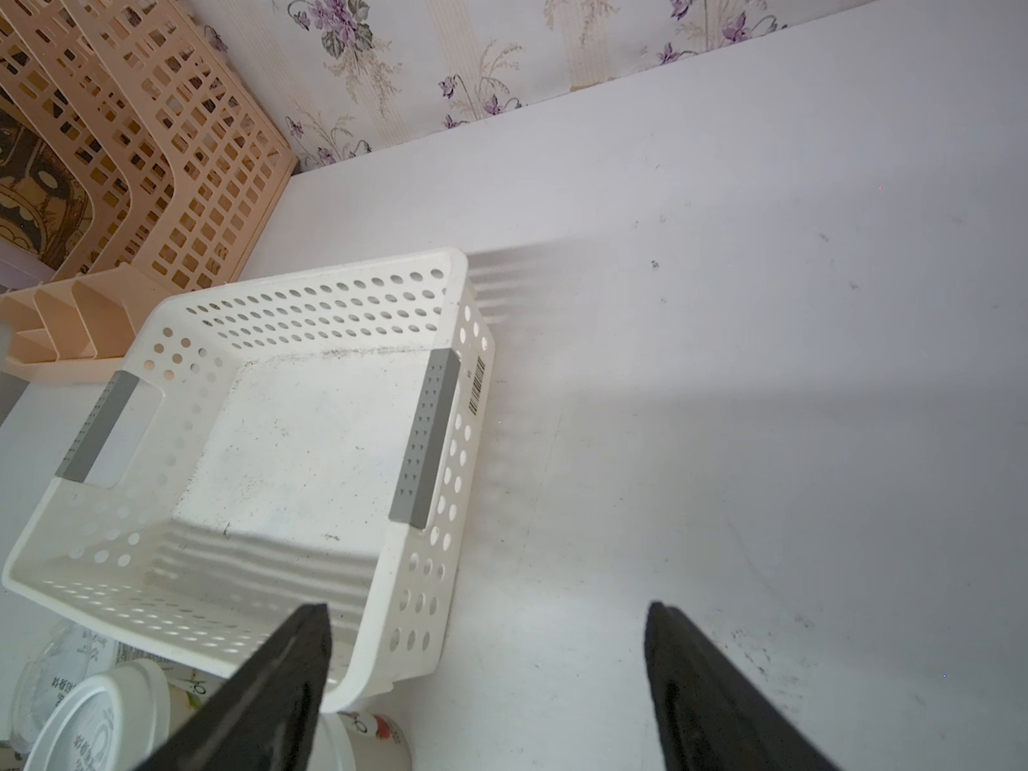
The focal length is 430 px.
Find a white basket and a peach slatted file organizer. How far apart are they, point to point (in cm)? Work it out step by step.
White basket: at (292, 373), depth: about 38.3 cm
Peach slatted file organizer: at (39, 100), depth: about 47.1 cm
Gap in the image plane: about 42.0 cm
Depth gap = 47.1 - 38.3 = 8.8 cm
Straight-line distance = sqrt(gap in the image plane^2 + depth gap^2) = sqrt(42.0^2 + 8.8^2) = 42.9 cm
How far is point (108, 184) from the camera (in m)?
0.524
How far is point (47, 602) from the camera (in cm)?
25.0
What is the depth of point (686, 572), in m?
0.206
